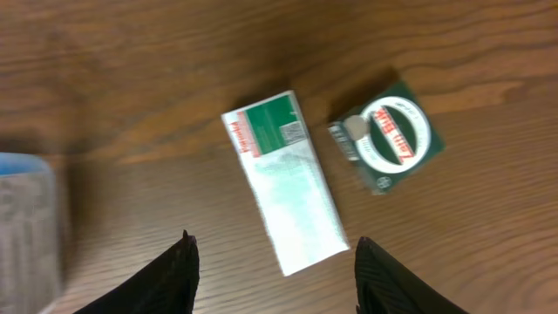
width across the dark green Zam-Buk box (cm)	6.3
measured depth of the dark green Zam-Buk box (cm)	20.4
